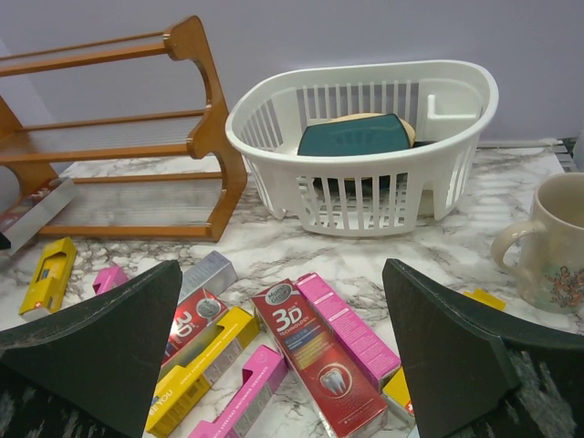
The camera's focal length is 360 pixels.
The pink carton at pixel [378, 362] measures 0.036 m across.
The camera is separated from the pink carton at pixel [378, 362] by 0.363 m.
